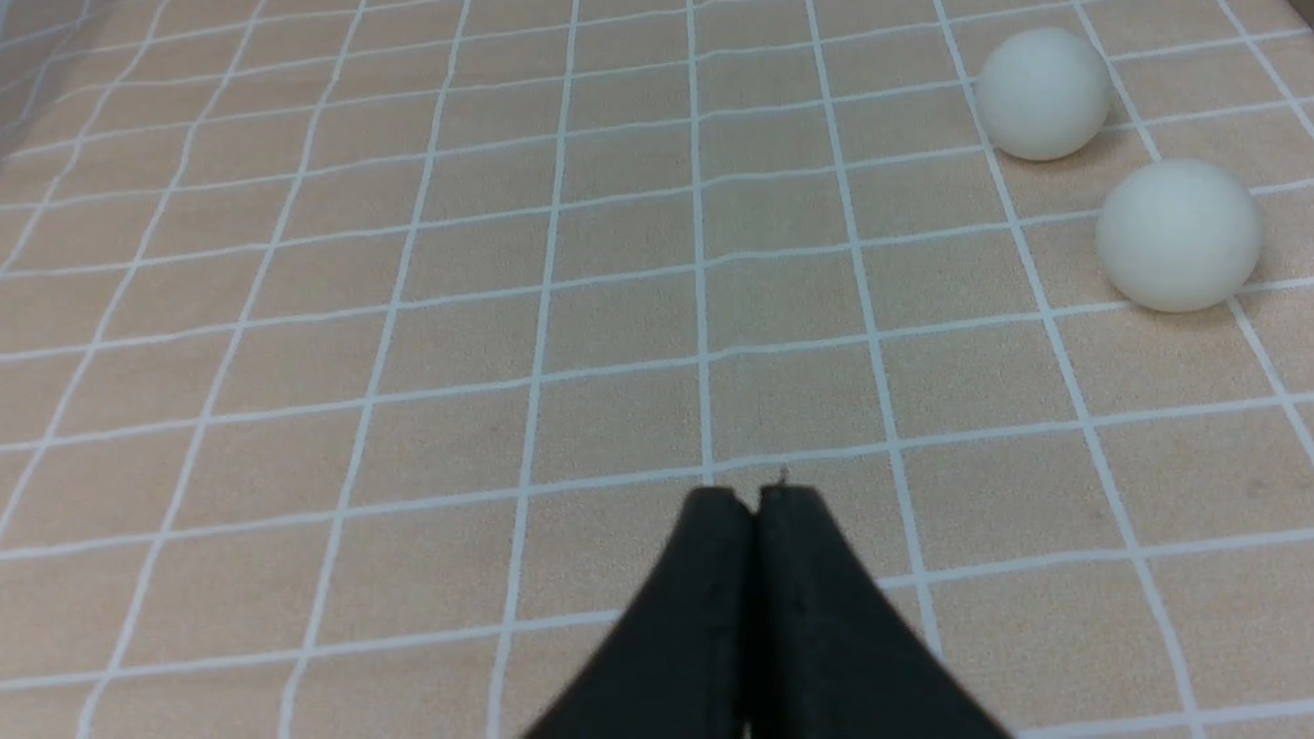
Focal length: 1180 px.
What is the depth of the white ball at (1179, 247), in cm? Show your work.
Physical size ~ 3.9 cm
Opposite edges: (1179, 160), (1179, 311)
Size in pixels = 311 - 160 = 151 px
Depth = focal length * physical size / size in pixels = 1180 * 3.9 / 151 = 30.5 cm
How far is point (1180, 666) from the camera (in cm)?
24.6
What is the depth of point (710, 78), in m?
0.433
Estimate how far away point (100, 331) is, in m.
0.373
